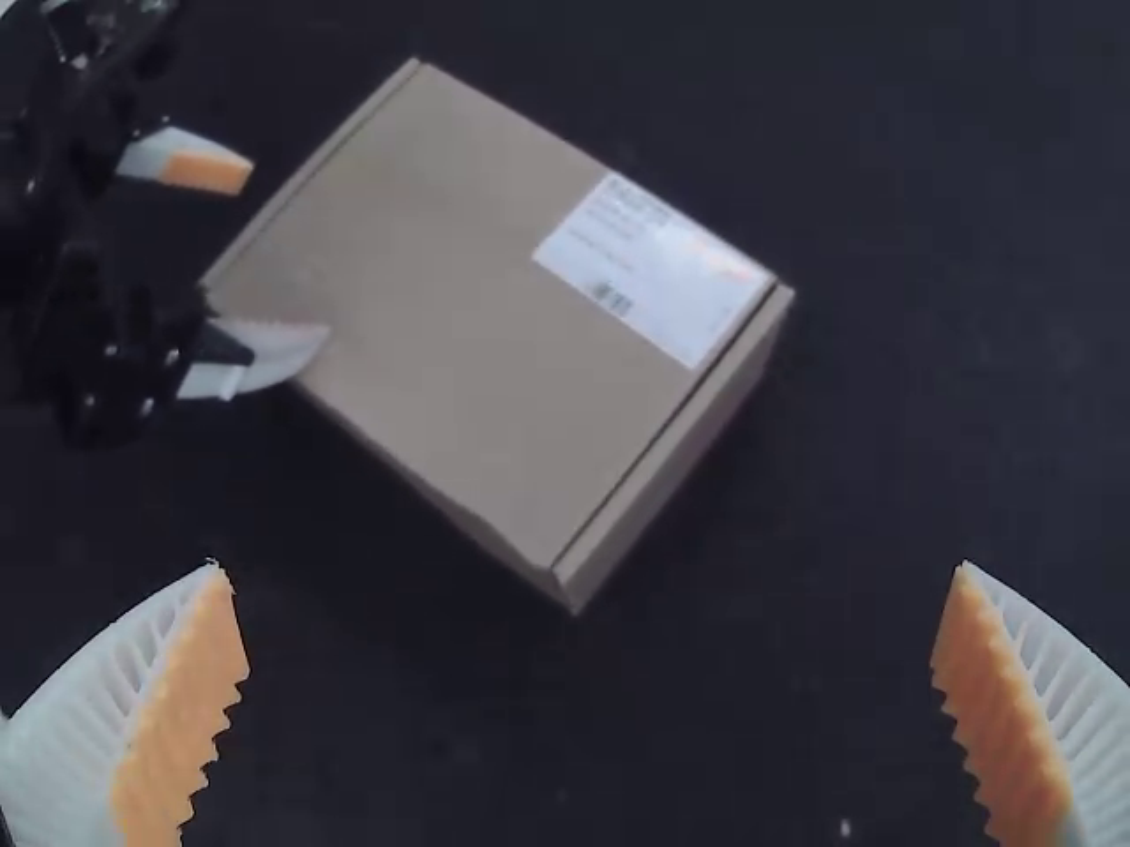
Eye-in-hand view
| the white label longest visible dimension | 2.7 inches |
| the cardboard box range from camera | 12.4 inches |
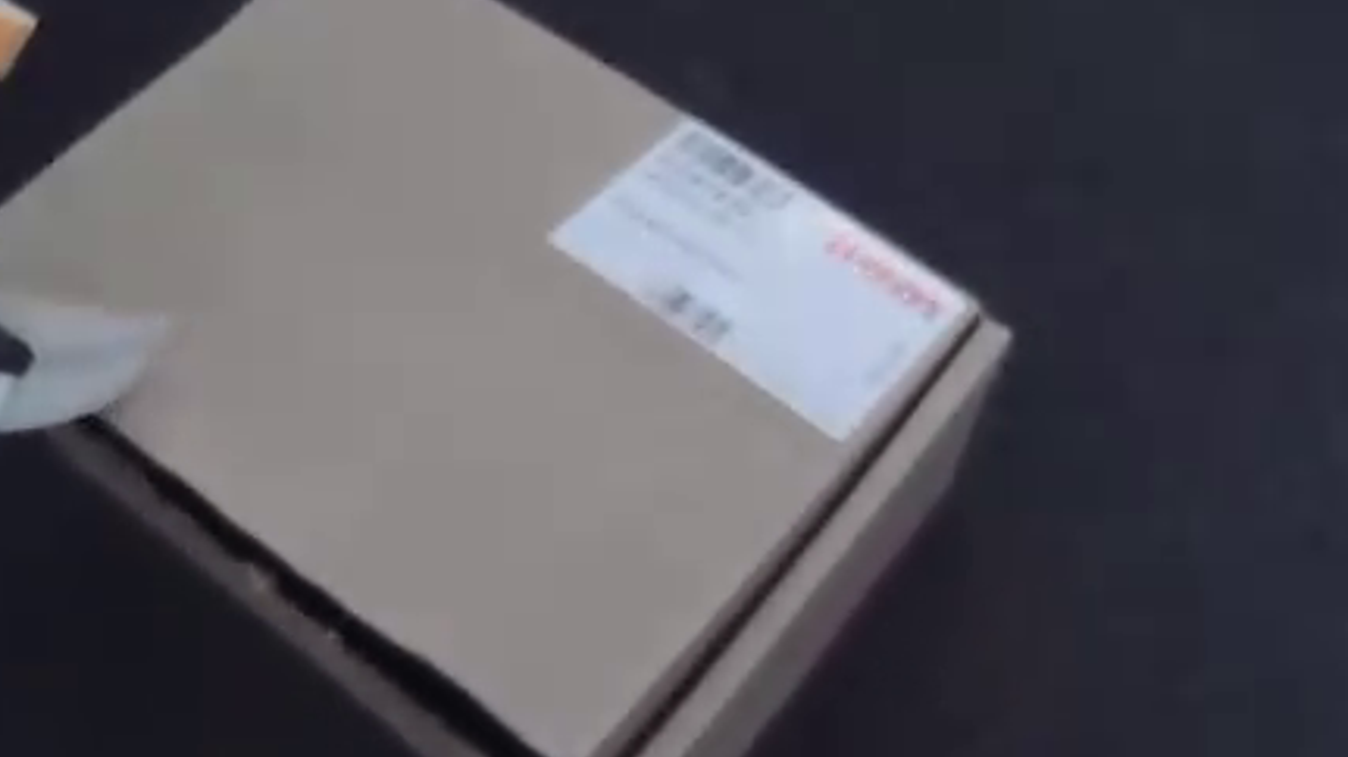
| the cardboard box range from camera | 12.2 inches |
